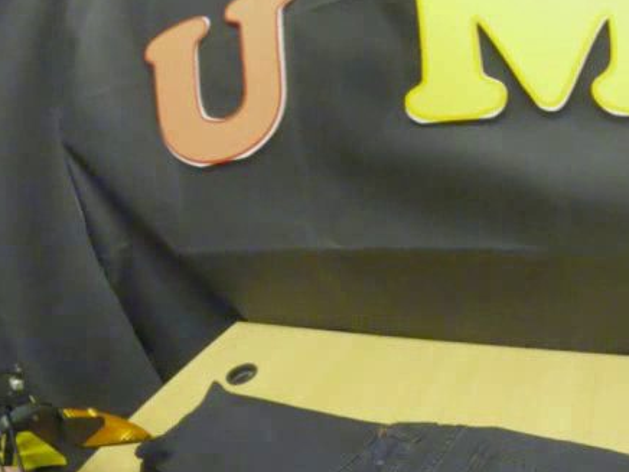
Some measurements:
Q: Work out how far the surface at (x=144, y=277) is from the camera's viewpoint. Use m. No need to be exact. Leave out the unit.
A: 0.89
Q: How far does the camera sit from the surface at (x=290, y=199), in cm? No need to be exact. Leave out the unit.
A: 65
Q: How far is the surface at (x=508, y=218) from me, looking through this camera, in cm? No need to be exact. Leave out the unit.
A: 49
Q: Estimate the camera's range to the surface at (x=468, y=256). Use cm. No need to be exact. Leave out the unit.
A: 54
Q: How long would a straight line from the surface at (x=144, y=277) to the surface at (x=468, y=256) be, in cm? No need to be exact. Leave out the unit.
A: 64
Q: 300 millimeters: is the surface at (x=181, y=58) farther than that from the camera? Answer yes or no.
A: yes
